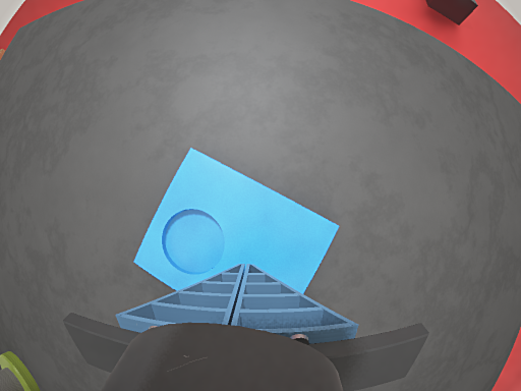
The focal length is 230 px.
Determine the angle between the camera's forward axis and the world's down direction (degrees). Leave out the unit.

6

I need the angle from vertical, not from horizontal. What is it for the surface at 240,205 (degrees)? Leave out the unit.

90

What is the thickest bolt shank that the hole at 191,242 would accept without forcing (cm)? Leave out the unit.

4.3

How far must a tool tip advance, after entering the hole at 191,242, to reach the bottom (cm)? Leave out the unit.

0.6

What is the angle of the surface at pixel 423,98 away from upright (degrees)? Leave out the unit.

90

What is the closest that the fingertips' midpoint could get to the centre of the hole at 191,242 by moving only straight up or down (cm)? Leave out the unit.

3.9

